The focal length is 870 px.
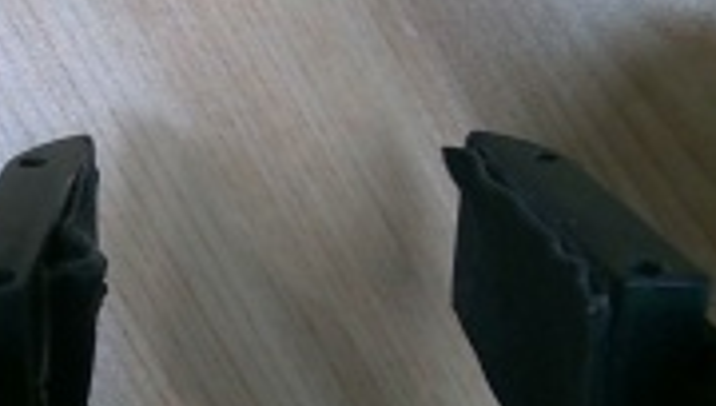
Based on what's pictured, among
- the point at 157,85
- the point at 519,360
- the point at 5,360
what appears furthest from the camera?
the point at 157,85

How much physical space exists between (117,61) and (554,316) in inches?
2.64

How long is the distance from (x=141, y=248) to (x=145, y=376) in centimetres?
1.8

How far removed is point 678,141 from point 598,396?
5.9 centimetres

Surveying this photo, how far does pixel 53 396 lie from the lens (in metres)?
0.073

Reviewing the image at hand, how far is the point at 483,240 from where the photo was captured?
0.093 meters

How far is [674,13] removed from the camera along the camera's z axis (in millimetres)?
122

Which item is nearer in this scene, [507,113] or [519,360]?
[519,360]

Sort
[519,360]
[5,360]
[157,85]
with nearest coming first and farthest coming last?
[5,360] < [519,360] < [157,85]

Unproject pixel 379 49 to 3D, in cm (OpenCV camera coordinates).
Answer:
(0.3, -2.1, 11.8)

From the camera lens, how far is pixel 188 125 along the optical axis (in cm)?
11.7

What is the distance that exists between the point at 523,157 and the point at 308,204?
37 mm

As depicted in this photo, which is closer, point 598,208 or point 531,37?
point 598,208

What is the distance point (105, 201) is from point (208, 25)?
28 millimetres

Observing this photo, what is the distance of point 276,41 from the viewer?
4.58 inches

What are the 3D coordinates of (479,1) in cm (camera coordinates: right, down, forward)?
(1.6, -2.7, 11.9)

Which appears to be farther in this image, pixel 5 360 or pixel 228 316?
pixel 228 316

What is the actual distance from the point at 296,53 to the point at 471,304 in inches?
1.65

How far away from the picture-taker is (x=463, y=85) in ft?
0.394

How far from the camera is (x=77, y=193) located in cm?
8.4

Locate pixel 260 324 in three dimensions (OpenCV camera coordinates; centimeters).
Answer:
(-1.4, 1.7, 12.2)

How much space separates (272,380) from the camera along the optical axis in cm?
12.3

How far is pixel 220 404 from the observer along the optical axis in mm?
123
